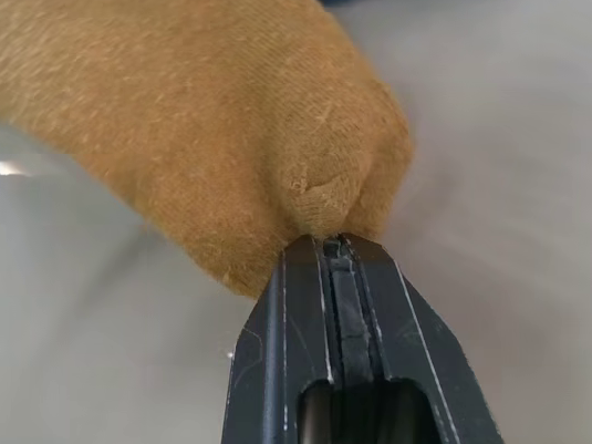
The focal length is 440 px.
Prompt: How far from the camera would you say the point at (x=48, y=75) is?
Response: Around 4.0in.

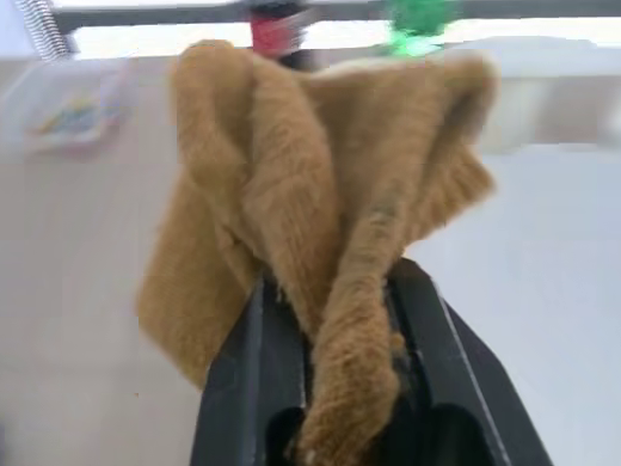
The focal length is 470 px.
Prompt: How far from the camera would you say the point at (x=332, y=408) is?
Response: Around 2.3in.

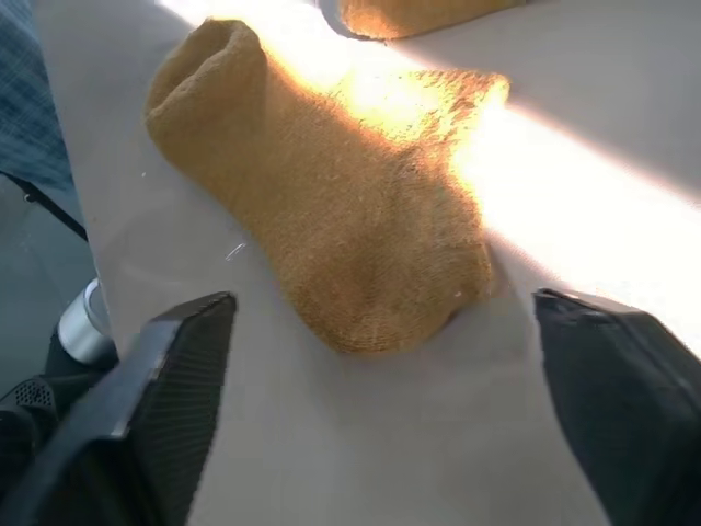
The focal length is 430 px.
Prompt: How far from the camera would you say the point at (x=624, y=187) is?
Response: Around 4.5in.

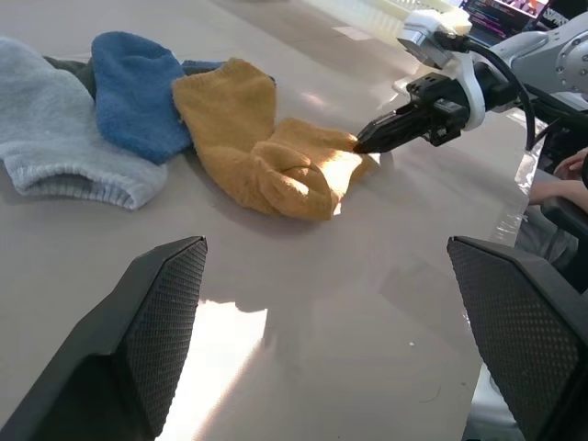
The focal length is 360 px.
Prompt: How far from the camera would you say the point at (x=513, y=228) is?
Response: Around 13.4in.

